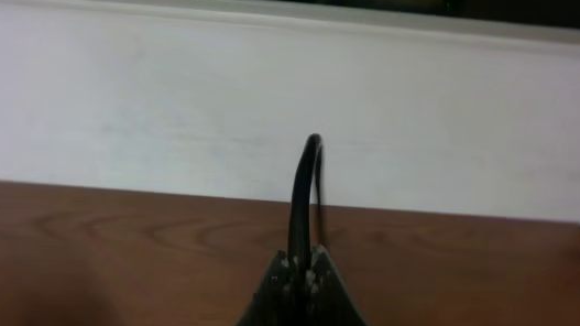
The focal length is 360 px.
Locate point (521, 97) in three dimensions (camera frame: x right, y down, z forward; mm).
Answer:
(393, -111, 598)

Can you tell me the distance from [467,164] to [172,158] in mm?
564

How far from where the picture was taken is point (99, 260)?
1.948ft

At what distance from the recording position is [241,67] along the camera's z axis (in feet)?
1.880

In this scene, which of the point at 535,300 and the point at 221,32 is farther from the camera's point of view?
the point at 535,300

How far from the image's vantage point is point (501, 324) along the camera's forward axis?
1.857ft

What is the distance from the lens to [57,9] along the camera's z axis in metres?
0.523

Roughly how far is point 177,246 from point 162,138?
7.72 inches

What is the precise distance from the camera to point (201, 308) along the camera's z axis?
1.783 feet

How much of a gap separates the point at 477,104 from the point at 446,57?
109 mm

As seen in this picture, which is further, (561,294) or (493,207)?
(493,207)

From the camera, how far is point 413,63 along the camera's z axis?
56.6 centimetres

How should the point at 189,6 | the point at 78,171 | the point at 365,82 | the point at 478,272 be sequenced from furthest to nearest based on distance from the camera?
the point at 78,171
the point at 478,272
the point at 365,82
the point at 189,6

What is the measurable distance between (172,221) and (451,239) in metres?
0.541

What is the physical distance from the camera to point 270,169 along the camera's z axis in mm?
692

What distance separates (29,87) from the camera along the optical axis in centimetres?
59.5

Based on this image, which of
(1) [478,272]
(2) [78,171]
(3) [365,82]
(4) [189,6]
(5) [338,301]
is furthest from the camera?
(2) [78,171]

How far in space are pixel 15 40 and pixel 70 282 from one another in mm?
388

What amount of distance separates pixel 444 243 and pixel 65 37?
2.453 feet

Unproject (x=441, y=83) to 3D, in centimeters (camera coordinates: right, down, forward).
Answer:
(25.1, -13.2, 58.5)

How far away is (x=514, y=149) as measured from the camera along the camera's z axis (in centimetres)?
66.0

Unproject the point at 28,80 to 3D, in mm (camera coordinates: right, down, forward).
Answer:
(-436, -137, 589)

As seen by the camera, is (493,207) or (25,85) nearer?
(25,85)
